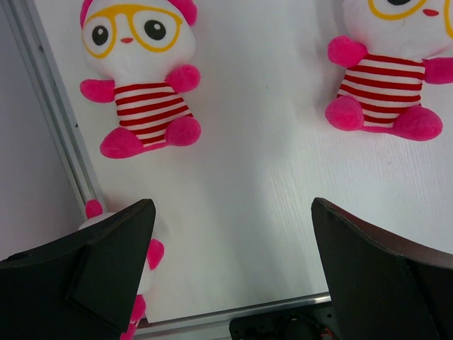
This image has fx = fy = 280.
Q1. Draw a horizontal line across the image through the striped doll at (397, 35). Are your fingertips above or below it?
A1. below

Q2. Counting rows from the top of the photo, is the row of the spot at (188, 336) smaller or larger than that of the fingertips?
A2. larger

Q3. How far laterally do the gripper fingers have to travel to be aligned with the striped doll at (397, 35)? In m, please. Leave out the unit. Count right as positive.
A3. +0.161

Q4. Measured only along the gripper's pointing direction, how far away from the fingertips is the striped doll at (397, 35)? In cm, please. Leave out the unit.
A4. 19.4

